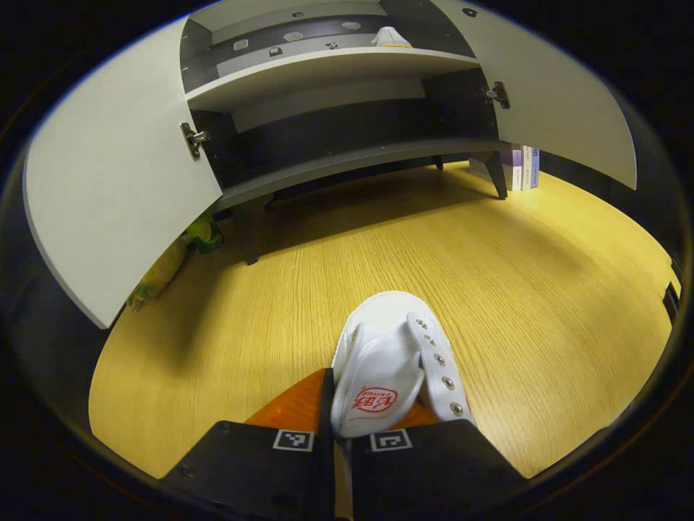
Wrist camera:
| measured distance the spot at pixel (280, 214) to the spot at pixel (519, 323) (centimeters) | 47.9 |
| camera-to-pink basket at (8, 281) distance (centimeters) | can't see any pink basket |
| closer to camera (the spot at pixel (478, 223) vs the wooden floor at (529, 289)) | wooden floor at (529, 289) |
